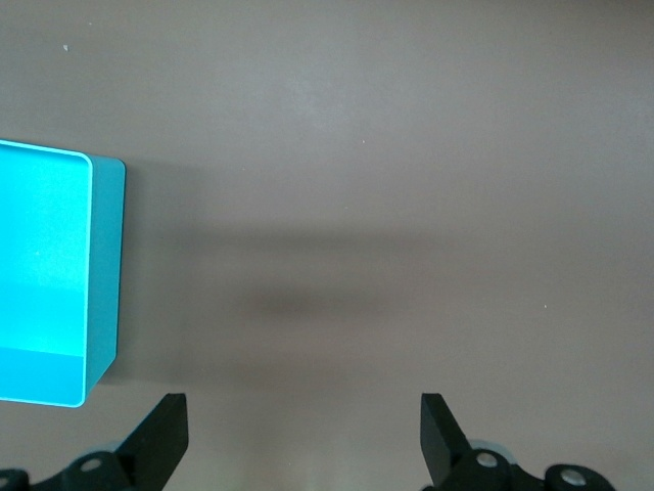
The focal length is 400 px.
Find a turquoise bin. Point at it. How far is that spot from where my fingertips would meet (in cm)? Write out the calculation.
Where the fingertips would meet: at (305, 399), depth ≈ 16.4 cm
Turquoise bin: at (59, 194), depth ≈ 53.8 cm
Ahead = object depth - fingertip depth = 53.8 - 16.4 = 37.4 cm
Right of the fingertips ≈ -36.0 cm
Down from the fingertips ≈ -13.8 cm
Distance = √(ahead² + right² + down²) = √(37.4² + (-36.0)² + (-13.8)²) = 53.7 cm
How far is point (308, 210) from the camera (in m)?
0.555
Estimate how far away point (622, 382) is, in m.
0.639
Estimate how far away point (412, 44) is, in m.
0.509
